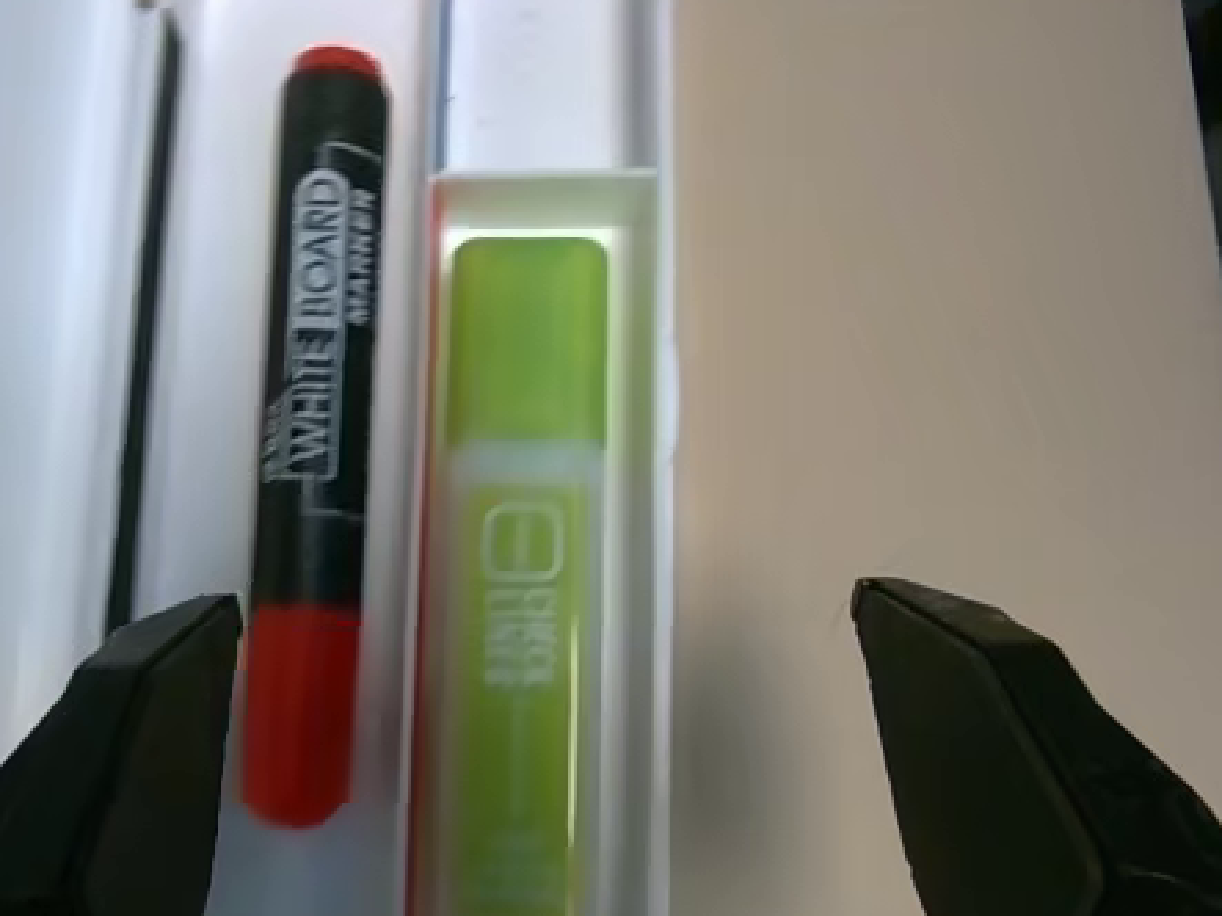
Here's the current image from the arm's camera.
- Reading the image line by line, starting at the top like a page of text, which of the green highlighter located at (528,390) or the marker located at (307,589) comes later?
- The marker
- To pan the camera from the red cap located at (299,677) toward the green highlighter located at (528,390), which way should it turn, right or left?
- Right
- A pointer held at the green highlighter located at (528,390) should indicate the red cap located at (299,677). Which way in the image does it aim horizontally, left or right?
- Left
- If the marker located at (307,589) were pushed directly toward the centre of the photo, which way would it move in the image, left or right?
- Right
